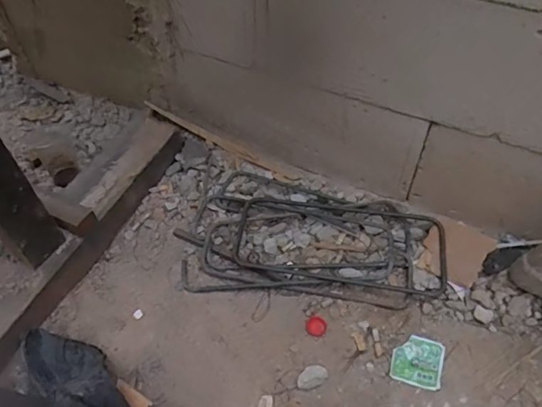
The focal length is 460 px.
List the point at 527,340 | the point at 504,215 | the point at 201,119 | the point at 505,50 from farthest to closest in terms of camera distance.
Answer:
the point at 201,119, the point at 504,215, the point at 527,340, the point at 505,50

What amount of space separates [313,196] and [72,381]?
1.687 feet

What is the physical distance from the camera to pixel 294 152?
911 millimetres

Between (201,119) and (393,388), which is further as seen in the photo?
(201,119)

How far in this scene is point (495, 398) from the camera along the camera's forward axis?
65.0 cm

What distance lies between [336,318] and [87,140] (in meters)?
0.649

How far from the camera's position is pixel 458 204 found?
82.8cm

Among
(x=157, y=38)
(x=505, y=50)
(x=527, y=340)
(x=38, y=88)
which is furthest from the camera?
(x=38, y=88)

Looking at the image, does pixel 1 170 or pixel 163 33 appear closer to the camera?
pixel 1 170

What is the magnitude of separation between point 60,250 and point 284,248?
0.375m

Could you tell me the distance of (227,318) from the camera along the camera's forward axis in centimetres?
74.4

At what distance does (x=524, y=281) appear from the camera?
2.330 ft

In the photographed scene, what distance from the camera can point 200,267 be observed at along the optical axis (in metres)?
0.799

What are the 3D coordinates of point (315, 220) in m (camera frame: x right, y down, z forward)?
(0.082, 0.032, 0.856)

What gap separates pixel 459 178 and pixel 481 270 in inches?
6.15

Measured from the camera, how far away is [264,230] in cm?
84.2

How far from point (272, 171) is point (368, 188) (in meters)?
0.194

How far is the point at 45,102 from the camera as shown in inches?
42.51

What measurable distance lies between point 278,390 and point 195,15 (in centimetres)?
63.3

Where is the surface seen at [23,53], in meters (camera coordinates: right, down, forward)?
(-0.574, -0.347, 1.074)

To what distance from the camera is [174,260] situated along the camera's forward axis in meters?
0.809

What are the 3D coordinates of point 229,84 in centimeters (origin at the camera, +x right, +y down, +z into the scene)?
(-8.1, -23.1, 90.0)

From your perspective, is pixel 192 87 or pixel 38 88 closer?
pixel 192 87
